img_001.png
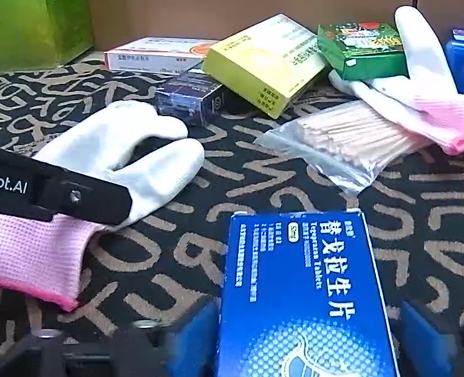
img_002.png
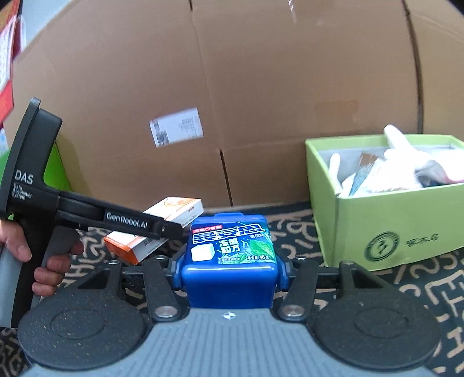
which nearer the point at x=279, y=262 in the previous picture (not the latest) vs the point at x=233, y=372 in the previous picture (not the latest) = point at x=233, y=372 in the previous picture (not the latest)
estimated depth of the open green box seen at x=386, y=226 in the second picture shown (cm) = 15.3
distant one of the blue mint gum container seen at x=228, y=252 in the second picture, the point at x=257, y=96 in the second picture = point at x=257, y=96 in the second picture
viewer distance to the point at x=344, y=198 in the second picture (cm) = 14.9
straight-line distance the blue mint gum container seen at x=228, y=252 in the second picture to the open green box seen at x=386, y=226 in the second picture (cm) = 14.5
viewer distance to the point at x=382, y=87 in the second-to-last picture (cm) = 29.4
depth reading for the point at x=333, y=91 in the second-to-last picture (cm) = 33.2
